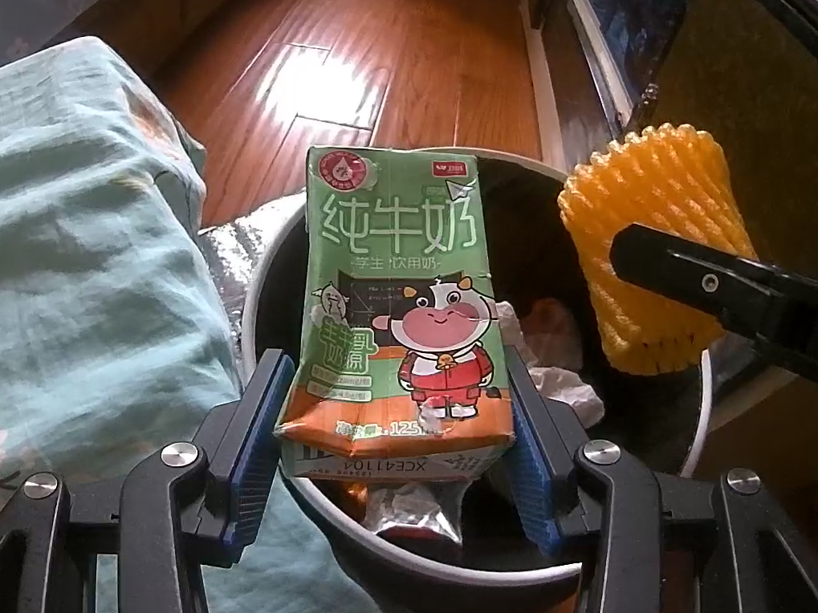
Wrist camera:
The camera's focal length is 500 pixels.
deeper of the blue cover at [2, 0] and the small green milk carton:
the blue cover
the small green milk carton span across:
0.04 meters
the round trash bin observed depth:
0.12 meters
